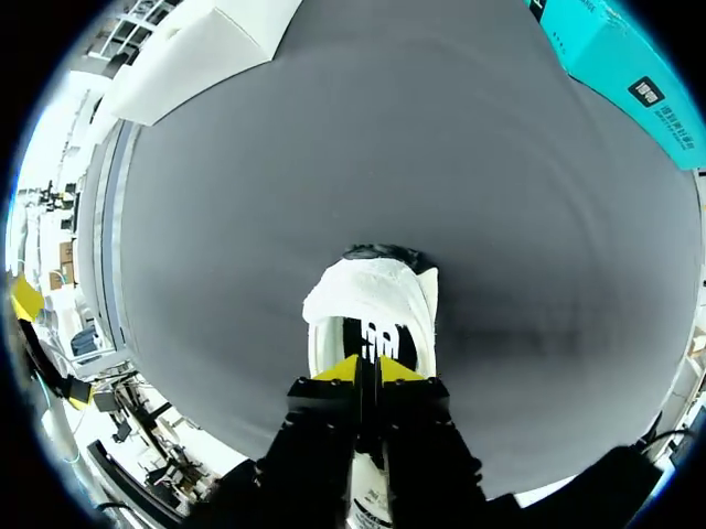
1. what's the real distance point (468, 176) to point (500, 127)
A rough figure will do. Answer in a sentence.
That's roughly 7 centimetres.
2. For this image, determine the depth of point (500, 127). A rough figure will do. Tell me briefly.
Maybe 16 centimetres.
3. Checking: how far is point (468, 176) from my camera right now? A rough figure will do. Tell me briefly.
Roughly 18 centimetres from the viewpoint.
